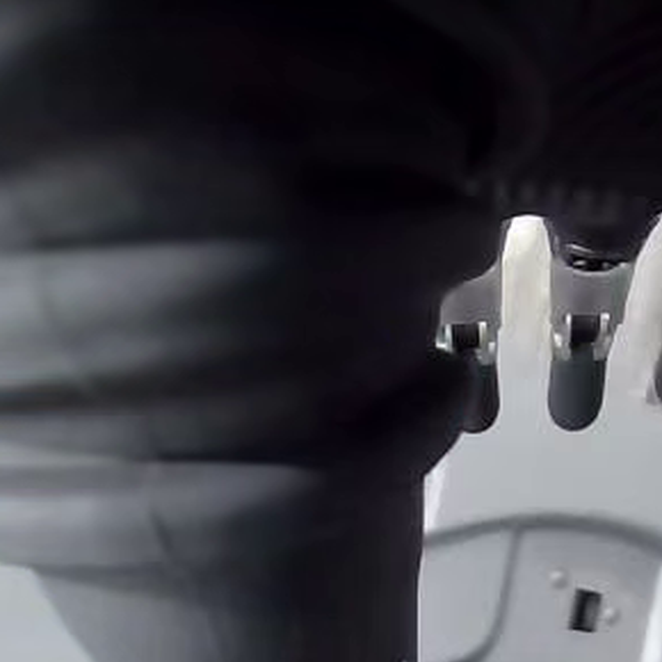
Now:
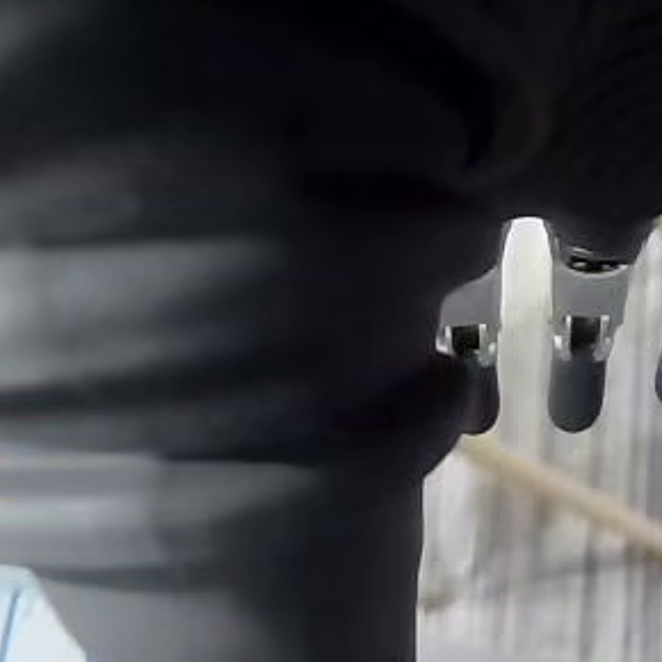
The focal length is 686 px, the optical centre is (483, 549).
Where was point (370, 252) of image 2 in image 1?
on the gripper
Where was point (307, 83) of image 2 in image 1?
on the gripper
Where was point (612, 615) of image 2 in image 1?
out of view
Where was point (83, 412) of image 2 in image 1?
on the gripper
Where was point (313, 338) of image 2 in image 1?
on the gripper
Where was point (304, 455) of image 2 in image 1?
on the gripper
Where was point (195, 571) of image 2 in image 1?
on the gripper
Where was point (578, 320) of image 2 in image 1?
on the gripper
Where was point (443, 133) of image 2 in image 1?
on the gripper
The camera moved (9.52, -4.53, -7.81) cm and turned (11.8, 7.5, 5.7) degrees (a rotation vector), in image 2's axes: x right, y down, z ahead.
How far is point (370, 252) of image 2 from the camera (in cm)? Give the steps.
Same point in image 1: it moves with the camera, so can't triangulate
Depth ≈ 4.9 cm
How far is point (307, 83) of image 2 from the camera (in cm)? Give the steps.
Same point in image 1: it moves with the camera, so can't triangulate
Depth ≈ 4.1 cm
